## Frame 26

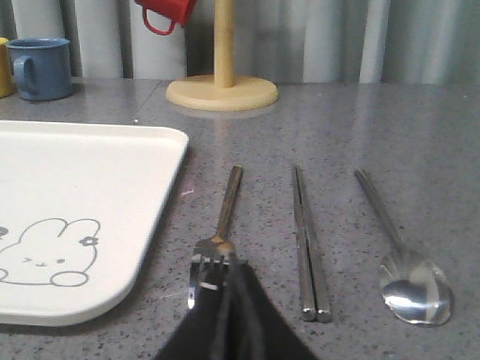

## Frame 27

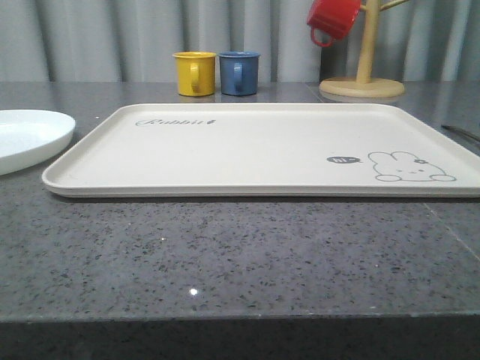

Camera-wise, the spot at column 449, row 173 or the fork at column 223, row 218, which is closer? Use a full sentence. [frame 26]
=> The spot at column 449, row 173 and the fork at column 223, row 218 differ in depth, and the closer of them is the fork at column 223, row 218.
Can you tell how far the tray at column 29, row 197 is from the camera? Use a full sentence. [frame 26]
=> The camera is separated from the tray at column 29, row 197 by 337 mm.
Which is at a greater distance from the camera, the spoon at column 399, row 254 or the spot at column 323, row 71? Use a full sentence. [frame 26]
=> Of the spoon at column 399, row 254 and the spot at column 323, row 71, the one sitting further away is the spot at column 323, row 71.
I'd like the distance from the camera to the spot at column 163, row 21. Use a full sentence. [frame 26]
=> The spot at column 163, row 21 is at a depth of 626 mm.
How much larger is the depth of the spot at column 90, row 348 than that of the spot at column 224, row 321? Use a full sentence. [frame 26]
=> Subtracting the depth of the spot at column 224, row 321 from that of the spot at column 90, row 348 gives 125 mm.
